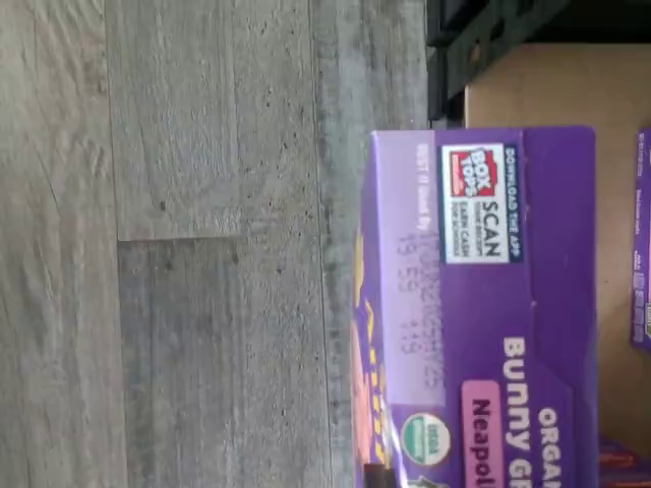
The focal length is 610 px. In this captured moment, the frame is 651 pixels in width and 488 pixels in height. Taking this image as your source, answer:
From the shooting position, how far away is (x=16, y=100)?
42.1cm

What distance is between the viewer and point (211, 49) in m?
0.436

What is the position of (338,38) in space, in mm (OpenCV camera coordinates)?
(3, -158, 447)

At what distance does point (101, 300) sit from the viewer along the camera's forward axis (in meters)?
0.427

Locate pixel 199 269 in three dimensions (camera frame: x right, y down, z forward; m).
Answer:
(-0.095, 0.010, 0.434)

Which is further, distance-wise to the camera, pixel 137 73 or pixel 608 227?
pixel 137 73

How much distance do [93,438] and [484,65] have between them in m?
0.352

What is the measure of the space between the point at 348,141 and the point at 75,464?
0.969ft

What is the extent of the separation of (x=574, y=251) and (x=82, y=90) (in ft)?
1.281

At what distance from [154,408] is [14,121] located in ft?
0.716

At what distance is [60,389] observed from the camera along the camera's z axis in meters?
0.424

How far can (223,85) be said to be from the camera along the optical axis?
0.437m

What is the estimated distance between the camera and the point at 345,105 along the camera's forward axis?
1.470 ft

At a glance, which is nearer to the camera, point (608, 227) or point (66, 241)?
point (608, 227)

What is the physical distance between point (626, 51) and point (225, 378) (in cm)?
34.3

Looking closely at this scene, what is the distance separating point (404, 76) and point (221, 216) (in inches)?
6.65

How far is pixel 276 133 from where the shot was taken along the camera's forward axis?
0.442m

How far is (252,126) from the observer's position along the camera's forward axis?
0.439m

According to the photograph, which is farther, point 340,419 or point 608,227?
point 340,419

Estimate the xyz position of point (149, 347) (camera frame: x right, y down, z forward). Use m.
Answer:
(-0.130, 0.064, 0.431)

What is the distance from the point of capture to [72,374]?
0.425 m
